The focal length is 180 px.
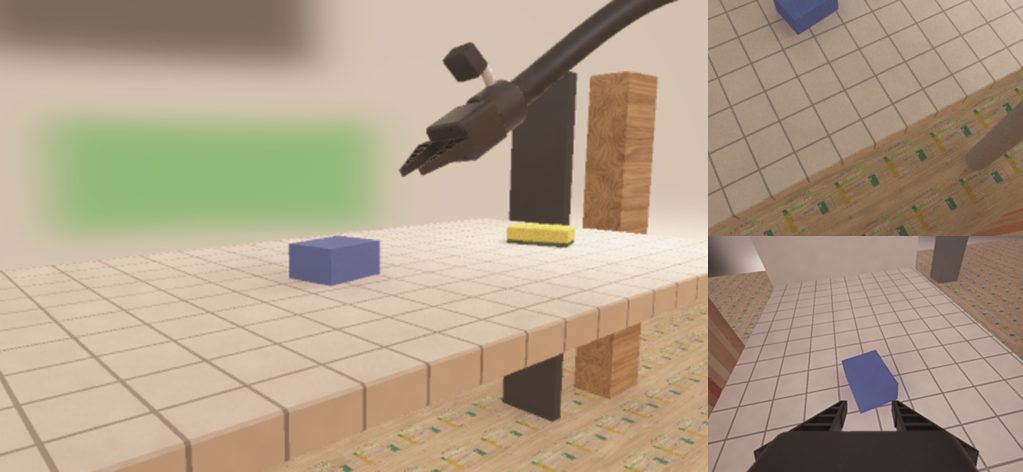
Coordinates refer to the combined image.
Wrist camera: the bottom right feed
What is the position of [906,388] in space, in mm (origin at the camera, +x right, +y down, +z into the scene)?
(68, 57, 286)

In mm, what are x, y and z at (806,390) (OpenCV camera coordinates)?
(-101, 63, 303)

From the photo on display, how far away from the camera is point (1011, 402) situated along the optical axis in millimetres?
247

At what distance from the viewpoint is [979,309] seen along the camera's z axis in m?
2.162

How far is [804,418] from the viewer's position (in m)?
0.263

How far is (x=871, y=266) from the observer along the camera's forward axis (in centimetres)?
69.9

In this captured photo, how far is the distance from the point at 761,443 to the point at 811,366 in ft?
0.480

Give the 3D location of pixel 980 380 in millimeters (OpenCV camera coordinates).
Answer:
(191, 45, 281)

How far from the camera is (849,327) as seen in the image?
0.437 m

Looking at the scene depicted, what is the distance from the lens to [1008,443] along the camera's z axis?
207mm

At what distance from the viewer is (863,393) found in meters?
0.239

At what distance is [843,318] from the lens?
1.547ft

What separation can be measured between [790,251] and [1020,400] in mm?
744

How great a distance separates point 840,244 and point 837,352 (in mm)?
462

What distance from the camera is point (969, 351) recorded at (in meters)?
0.335
